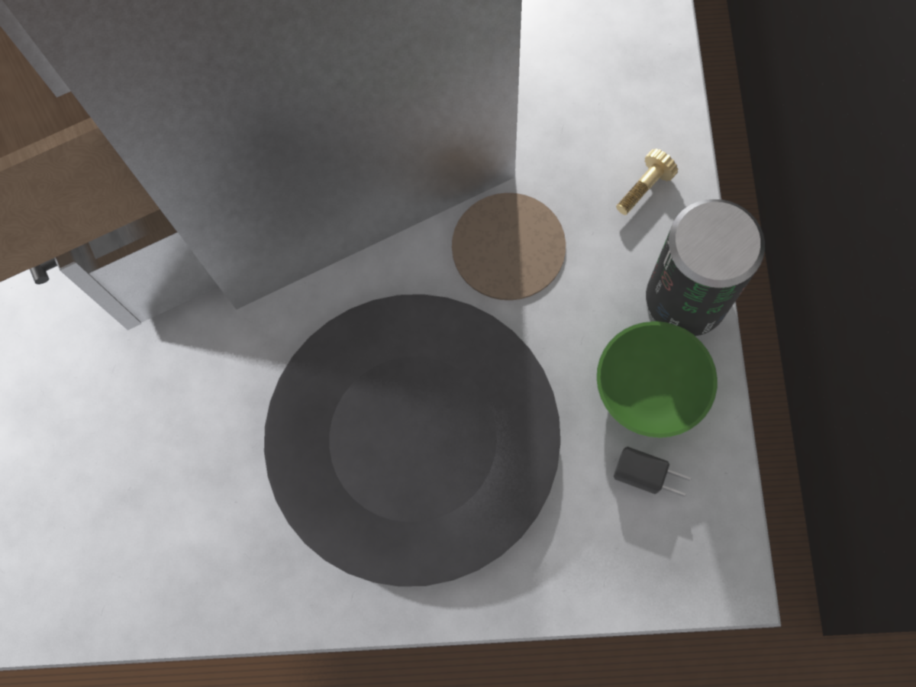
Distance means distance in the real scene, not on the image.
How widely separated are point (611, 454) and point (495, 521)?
0.342 ft

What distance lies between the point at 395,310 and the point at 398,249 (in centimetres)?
6.0

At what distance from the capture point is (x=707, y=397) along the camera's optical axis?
0.771 meters

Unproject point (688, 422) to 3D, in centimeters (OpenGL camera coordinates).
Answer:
(17.4, -5.9, -76.8)

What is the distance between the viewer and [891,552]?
1.232 metres

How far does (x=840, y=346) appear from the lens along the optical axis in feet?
4.461

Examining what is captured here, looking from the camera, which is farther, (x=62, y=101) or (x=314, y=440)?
(x=314, y=440)

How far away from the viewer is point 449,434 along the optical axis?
0.791 m

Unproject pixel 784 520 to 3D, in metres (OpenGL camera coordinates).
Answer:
(0.497, -0.270, -1.557)

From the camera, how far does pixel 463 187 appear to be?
0.826 meters

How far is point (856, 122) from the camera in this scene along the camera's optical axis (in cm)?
125.9

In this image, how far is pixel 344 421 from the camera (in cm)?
79.7

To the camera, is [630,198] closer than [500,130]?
No

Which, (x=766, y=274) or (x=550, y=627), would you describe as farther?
(x=766, y=274)

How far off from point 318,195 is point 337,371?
0.493 ft

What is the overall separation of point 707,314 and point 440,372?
0.209 meters

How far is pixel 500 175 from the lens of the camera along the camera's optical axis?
33.08 inches
